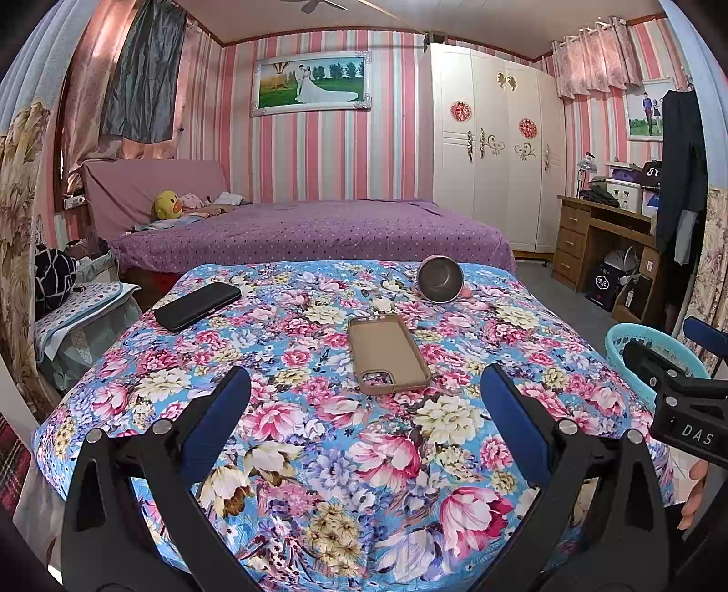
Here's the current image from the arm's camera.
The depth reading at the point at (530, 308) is 0.41 m.
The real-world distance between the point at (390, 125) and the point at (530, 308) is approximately 2.91 m.
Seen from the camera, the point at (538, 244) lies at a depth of 2.55 m.
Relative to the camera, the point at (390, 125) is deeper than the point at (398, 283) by 2.16 m.
